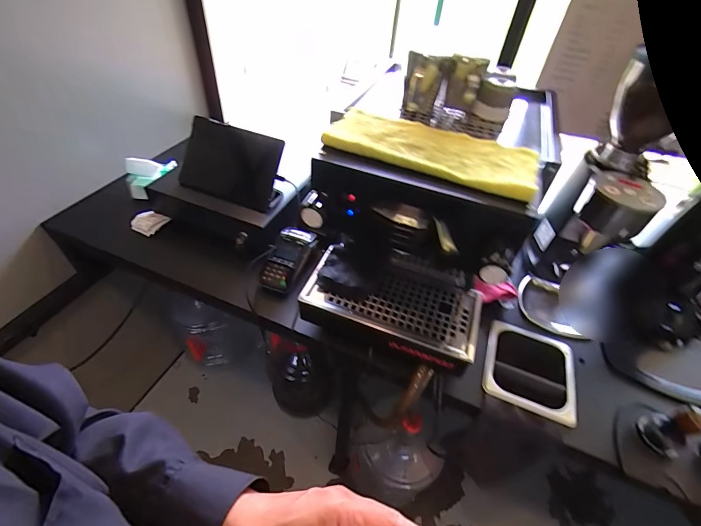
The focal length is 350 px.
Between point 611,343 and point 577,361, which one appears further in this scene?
point 611,343

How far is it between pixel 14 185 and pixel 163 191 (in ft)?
1.316

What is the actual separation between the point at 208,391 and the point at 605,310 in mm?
1531

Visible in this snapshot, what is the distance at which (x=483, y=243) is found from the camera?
1.548ft

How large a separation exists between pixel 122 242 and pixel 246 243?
1.024 ft

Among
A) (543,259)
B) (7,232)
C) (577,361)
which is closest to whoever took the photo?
(577,361)

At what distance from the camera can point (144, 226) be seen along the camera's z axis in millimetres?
867

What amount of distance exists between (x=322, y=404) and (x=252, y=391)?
36.9 cm

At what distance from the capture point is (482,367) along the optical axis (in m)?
0.681

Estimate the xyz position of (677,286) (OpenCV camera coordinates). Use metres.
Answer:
(0.697, 0.050, 0.755)

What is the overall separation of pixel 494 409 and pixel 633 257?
531 mm

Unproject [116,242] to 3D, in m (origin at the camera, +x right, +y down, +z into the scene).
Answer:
(-0.567, -0.049, 0.858)

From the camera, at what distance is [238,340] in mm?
1499

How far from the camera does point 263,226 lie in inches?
31.56

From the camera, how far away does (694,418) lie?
21.72 inches

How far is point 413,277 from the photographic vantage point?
0.721 m

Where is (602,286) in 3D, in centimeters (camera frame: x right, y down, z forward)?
(62.6, 5.8, 88.1)

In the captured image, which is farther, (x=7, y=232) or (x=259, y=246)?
(x=7, y=232)

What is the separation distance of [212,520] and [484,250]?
41.3 centimetres

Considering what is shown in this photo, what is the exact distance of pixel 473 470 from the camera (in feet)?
4.707

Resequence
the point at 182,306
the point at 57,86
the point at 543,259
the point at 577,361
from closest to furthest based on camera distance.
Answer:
the point at 577,361, the point at 543,259, the point at 57,86, the point at 182,306

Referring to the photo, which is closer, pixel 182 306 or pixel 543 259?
pixel 543 259

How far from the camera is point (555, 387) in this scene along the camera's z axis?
0.672 meters
